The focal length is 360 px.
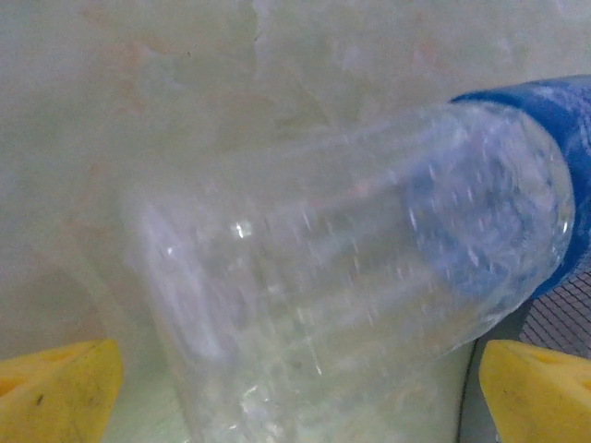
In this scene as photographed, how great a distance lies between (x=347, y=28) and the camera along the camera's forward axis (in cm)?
13.3

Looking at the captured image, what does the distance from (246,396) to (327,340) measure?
3.0 cm

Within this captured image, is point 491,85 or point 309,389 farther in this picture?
point 491,85

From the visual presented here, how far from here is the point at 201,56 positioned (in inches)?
4.34

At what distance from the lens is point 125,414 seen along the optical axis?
0.323 feet

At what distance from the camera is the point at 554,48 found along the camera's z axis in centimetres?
18.6

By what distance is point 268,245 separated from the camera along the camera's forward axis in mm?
111

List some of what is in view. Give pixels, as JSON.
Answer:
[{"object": "blue label", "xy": [561, 120]}]

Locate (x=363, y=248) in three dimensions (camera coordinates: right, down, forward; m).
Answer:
(0.023, 0.009, 0.121)

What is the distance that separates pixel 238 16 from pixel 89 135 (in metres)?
0.060

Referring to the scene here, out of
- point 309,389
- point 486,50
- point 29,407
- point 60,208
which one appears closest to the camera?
point 29,407

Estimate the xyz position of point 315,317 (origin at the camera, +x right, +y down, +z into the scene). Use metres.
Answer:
(0.006, 0.030, 0.114)

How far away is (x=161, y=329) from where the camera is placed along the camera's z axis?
103 millimetres

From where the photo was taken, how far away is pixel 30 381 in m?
0.068

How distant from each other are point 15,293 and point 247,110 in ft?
0.264

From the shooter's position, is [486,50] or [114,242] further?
[486,50]

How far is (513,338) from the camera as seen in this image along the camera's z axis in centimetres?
14.6

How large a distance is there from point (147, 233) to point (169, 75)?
0.047 m
